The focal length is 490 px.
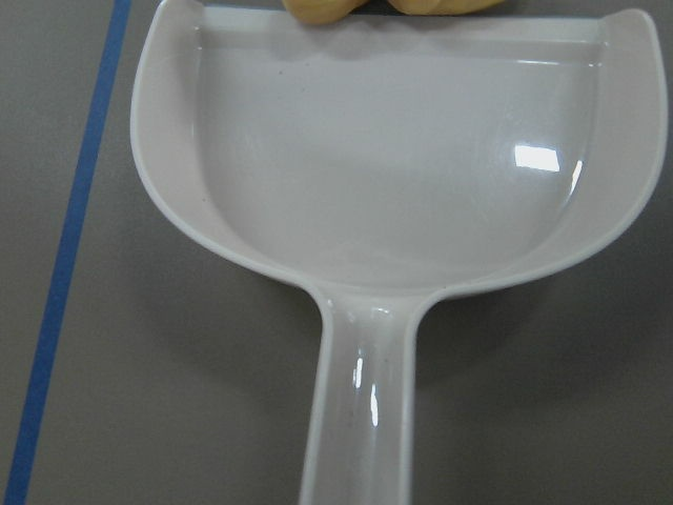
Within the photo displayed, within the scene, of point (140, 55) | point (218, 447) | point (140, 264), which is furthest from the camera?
point (140, 55)

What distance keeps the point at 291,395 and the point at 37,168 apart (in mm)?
178

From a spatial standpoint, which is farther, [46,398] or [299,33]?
[299,33]

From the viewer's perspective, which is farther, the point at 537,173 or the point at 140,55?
the point at 140,55

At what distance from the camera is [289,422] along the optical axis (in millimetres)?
214

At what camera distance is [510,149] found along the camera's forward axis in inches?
9.35

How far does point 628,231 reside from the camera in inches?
8.88

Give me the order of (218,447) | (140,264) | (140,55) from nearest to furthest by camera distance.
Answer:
(218,447), (140,264), (140,55)

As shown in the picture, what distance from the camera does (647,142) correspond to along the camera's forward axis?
200 millimetres

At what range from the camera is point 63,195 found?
0.250 metres

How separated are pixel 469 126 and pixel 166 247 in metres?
0.160

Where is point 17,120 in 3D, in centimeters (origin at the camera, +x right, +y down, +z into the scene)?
(-17.3, -7.3, 26.4)

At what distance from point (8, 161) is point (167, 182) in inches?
4.54

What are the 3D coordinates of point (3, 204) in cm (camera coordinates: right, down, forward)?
(-17.2, -2.6, 25.2)

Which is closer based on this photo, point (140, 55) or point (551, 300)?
point (551, 300)

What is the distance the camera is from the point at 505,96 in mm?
245

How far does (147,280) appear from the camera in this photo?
236 millimetres

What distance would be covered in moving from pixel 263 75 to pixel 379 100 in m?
0.063

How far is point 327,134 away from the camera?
24.6cm

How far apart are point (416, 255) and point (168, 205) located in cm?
11.1

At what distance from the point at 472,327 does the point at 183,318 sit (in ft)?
0.437

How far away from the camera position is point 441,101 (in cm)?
24.7

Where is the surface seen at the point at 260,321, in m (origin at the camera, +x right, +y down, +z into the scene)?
(-0.036, 0.031, 0.227)
